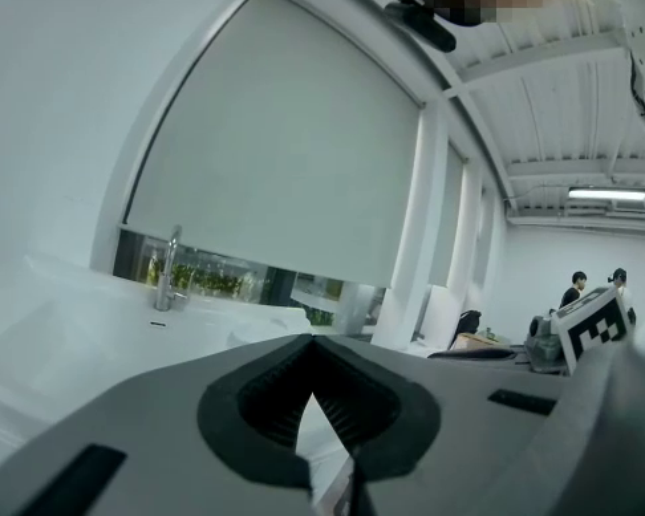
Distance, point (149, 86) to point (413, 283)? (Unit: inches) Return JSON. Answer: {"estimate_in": 63.1}
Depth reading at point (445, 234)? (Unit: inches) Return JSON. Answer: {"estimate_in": 68.7}
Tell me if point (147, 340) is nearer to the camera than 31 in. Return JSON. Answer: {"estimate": true}
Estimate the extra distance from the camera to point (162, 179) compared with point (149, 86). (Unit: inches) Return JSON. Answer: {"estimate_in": 8.7}
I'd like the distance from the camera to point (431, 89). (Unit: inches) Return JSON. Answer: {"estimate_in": 46.1}
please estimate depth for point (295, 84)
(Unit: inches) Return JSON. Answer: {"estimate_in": 30.2}
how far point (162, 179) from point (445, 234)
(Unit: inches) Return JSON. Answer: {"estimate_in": 83.2}
